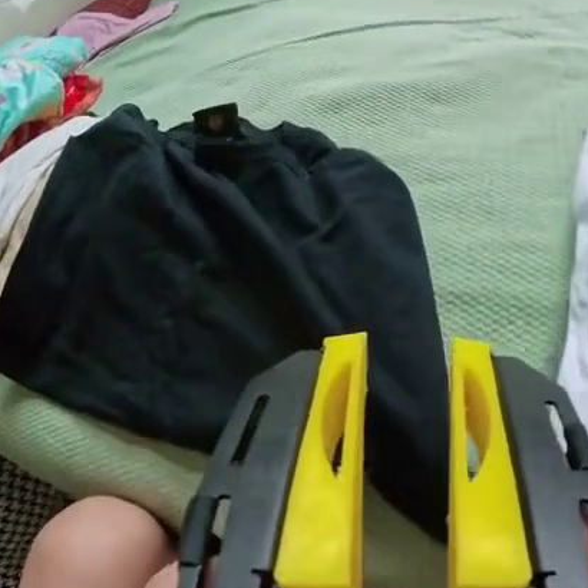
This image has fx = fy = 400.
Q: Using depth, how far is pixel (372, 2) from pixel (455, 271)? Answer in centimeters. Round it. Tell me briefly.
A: The straight-line distance between pixel (372, 2) and pixel (455, 271) is 73 cm.
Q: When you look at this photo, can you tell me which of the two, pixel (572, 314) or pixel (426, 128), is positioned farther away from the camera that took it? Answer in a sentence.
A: Comparing how far pixel (572, 314) and pixel (426, 128) are from the camera, the farther is pixel (426, 128).
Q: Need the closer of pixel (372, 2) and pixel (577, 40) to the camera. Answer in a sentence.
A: The nearer to the camera, of pixel (372, 2) and pixel (577, 40), is pixel (577, 40).
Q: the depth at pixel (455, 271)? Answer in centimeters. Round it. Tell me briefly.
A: The camera is separated from pixel (455, 271) by 34 cm.
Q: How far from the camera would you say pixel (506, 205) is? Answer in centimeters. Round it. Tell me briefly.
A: The distance between the lens and pixel (506, 205) is 36 cm.
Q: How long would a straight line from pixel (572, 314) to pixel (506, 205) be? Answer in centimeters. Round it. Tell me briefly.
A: Pixel (572, 314) and pixel (506, 205) are 16 cm apart.
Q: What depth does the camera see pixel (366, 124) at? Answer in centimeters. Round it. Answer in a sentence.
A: The distance from the camera to pixel (366, 124) comes out to 49 cm.
